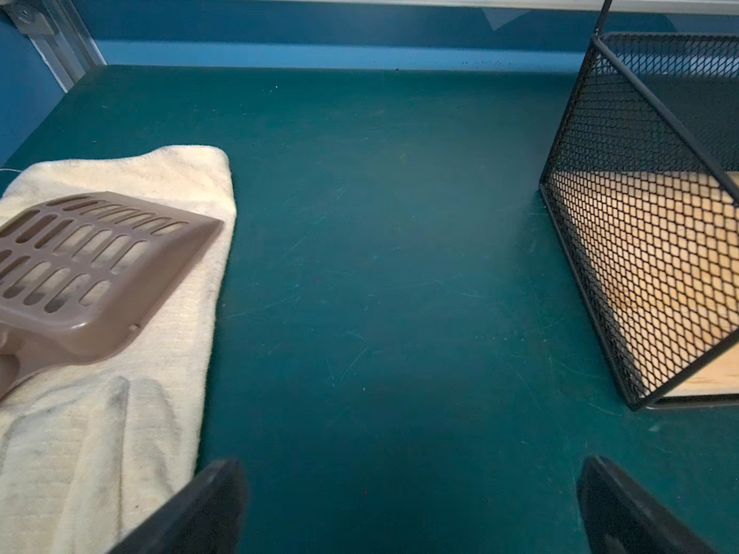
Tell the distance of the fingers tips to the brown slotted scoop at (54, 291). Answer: The brown slotted scoop at (54, 291) is 0.17 m away.
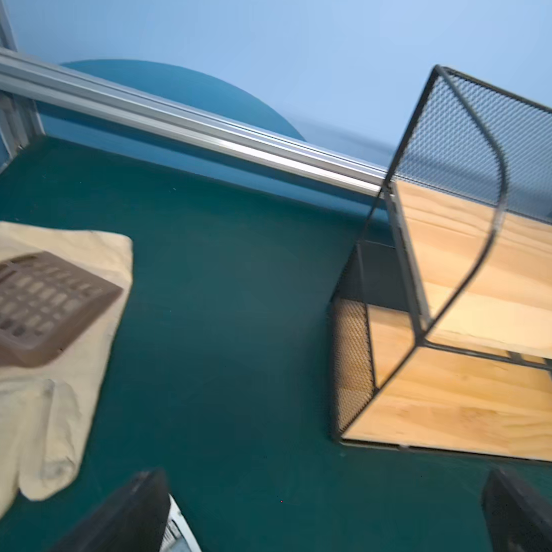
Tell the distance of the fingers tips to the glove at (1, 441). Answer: The glove at (1, 441) is 0.26 m away.
